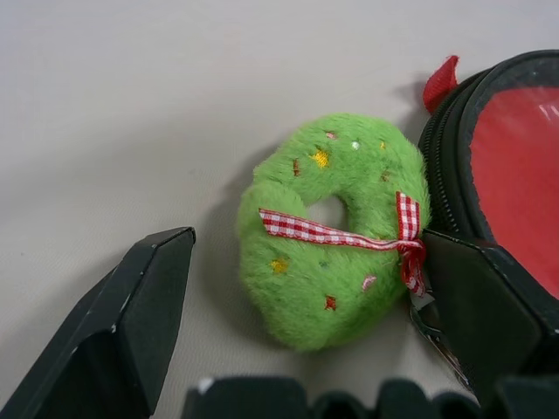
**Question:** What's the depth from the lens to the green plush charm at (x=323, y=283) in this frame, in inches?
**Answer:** 3.5

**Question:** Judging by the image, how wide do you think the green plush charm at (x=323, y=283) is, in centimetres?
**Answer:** 5.6

